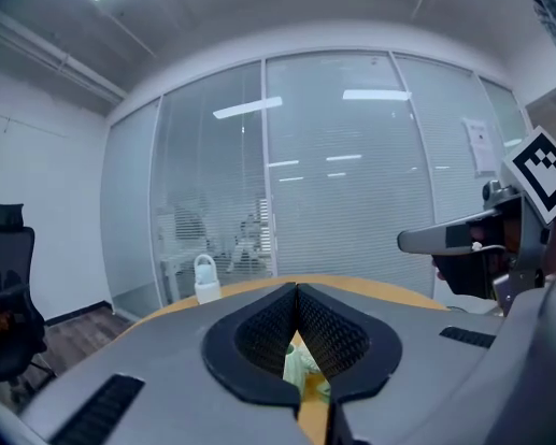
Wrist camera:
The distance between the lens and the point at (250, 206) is 103 centimetres.
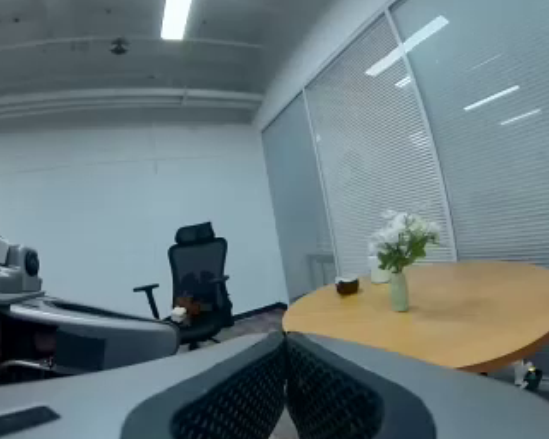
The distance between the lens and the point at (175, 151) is 304 centimetres.
